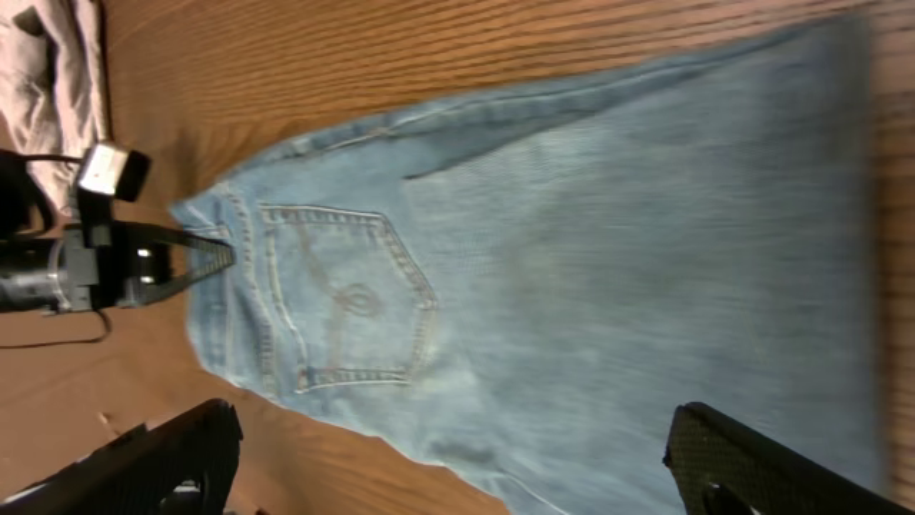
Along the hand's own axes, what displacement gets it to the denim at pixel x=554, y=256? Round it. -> 5 centimetres right, then 2 centimetres down, then 13 centimetres forward
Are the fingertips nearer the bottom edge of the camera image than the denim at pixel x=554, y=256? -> yes
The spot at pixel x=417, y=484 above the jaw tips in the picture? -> no
